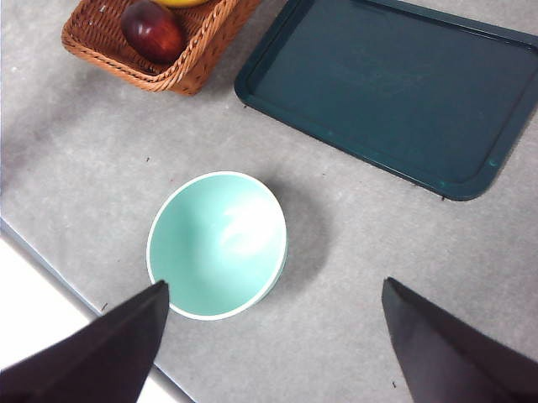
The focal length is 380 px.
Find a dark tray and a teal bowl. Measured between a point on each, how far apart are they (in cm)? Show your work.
Dark tray: pixel (395, 88), depth ≈ 35.6 cm
Teal bowl: pixel (217, 243), depth ≈ 36.2 cm
Gap across the image ≈ 22.3 cm
Depth gap = 36.2 - 35.6 = 0.6 cm
Straight-line distance = √(gap across the image² + depth gap²) = √(22.3² + 0.6²) = 22.3 cm
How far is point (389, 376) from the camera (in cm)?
28.4
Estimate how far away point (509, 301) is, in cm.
27.7
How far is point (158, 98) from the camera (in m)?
0.444
